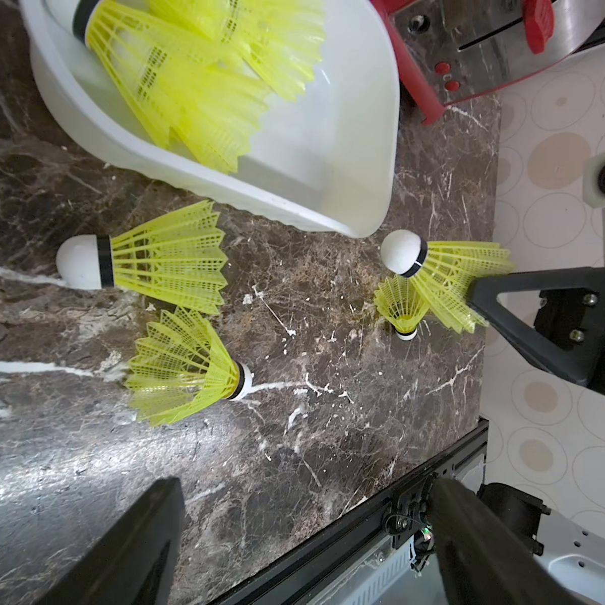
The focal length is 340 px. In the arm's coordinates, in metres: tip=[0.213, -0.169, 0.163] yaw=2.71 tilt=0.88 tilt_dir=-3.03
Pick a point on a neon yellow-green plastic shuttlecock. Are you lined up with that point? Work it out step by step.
Neon yellow-green plastic shuttlecock: at (184, 370)
Where the gripper would land if lowered vertically: (118, 381)
Gap right in the image ≈ 0.040 m
Gap up in the image ≈ -0.001 m
Image right, in the arm's axes = (cos(yaw), sin(yaw)) = (cos(2.71), sin(2.71)) = (-0.908, 0.418)
Image up, in the arm's axes = (-sin(yaw), cos(yaw)) = (-0.418, -0.908)
Move = gap right * image right + gap up * image up = 0.040 * (-0.908, 0.418) + (-0.001) * (-0.418, -0.908) = (-0.036, 0.018) m
Target = tip + move = (0.213, -0.169) + (-0.036, 0.018) = (0.177, -0.151) m
Distance to move = sqrt((-0.036)^2 + 0.018^2) = 0.040 m
Lined up (within 0.02 m)? 0.040 >= 0.02, so no
